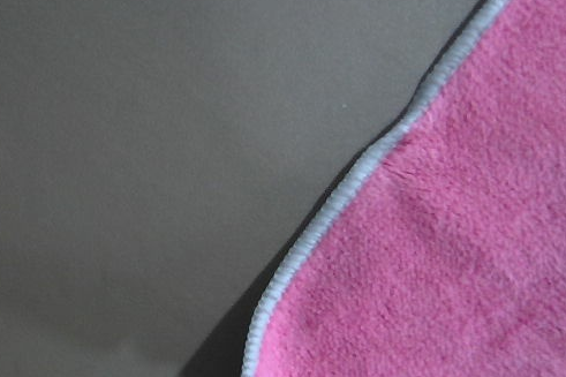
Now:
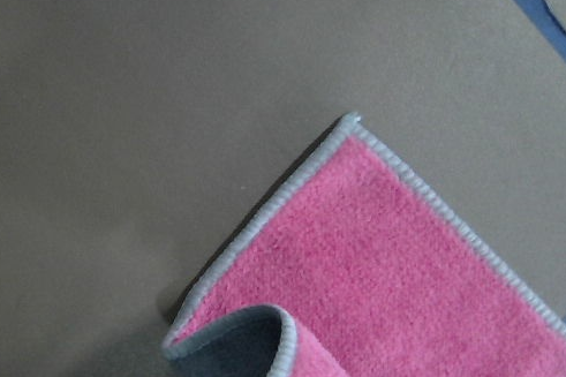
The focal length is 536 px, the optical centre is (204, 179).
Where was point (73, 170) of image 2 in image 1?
[138, 110]
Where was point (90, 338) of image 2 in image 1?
[184, 309]
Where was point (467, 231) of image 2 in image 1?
out of view
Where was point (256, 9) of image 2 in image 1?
out of view
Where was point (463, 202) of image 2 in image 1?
out of view
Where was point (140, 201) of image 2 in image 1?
[220, 137]
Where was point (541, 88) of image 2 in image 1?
out of view
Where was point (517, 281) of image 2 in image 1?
out of view
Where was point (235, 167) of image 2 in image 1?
[327, 82]
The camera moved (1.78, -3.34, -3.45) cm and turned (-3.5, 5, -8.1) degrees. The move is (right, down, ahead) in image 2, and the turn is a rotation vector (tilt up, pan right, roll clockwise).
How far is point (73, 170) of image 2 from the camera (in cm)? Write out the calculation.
Same point in image 1: (138, 110)
Lens distortion: small
With the camera's turn undone = (138, 110) rotated by (3.5, -5, 8.1) degrees = (102, 63)
Shift in y = 63 - 170 = -107 px
Pixels from centre = 63 - 179 = -116 px
Depth = (focal length * move down - pixels from centre * move ahead) / shift = (536 * (-3.34) - (-116) * (-3.45)) / (-107) = (-1790.24 - 400.2) / (-107) = -2190.44 / (-107) = 20.5 cm
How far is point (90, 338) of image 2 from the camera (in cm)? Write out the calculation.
Same point in image 1: (184, 309)
Lens distortion: small
With the camera's turn undone = (184, 309) rotated by (3.5, -5, 8.1) degrees = (122, 268)
Shift in y = 268 - 338 = -70 px
Pixels from centre = 268 - 179 = 89 px
Depth = (focal length * move down - pixels from centre * move ahead) / shift = (536 * (-3.34) - 89 * (-3.45)) / (-70) = (-1790.24 - (-307.05)) / (-70) = -1483.19 / (-70) = 21.2 cm
